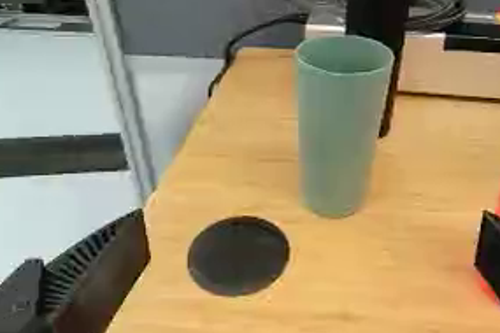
To slide the green cup toward the round black disc, which way do I push it, left or right, from the camera's view?
Answer: left
Camera's view: is rightward or leftward the way to push the round black disc so it ends up touching the green cup?
Answer: rightward
